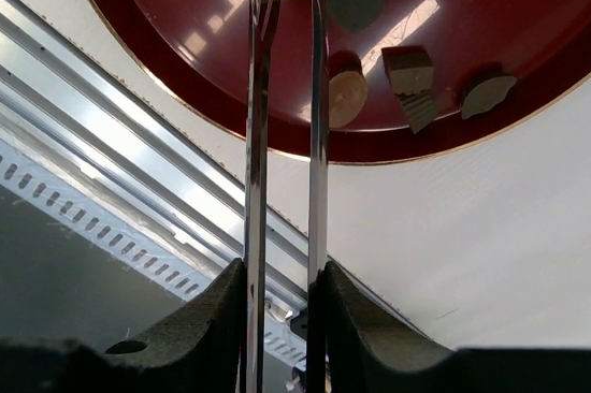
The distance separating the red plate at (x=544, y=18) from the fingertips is twenty centimetres.
